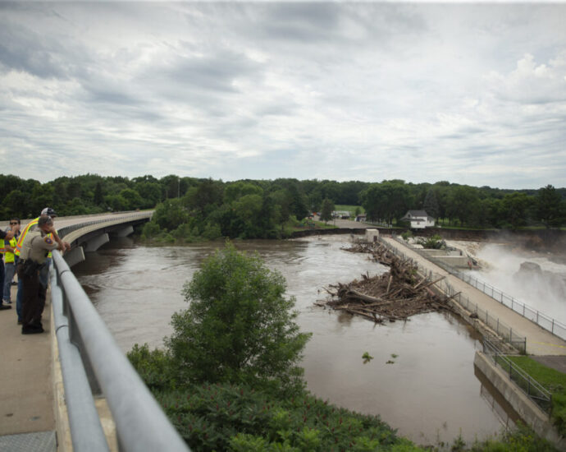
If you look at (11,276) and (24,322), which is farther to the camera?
(11,276)

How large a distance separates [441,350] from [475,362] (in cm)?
291

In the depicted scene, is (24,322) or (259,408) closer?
(24,322)

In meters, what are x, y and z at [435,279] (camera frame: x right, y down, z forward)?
(14.47, 5.08, 42.12)

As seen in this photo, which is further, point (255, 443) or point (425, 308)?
point (425, 308)

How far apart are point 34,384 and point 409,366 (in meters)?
21.8

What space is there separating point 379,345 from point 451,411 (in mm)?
8558

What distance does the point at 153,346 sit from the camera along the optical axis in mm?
24203

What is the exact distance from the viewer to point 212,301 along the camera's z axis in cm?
1966

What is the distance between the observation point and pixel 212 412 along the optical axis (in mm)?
10023

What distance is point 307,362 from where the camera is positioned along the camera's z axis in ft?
77.3

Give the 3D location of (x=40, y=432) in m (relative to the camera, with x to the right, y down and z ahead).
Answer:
(-2.22, 1.89, 4.07)

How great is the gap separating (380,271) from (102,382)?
55.0 m

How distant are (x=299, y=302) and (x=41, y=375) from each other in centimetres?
3144

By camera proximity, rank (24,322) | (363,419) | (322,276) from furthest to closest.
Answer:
(322,276)
(363,419)
(24,322)

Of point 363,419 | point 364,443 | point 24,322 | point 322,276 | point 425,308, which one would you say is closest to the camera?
point 24,322

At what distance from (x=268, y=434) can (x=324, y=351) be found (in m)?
16.4

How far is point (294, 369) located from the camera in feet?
58.9

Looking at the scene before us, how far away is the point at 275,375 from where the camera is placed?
1798cm

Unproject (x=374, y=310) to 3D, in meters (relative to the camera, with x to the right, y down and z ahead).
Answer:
(7.20, 6.62, 35.06)

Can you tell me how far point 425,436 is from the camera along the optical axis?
16.7m

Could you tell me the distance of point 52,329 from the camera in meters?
6.89

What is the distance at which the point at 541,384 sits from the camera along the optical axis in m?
17.8
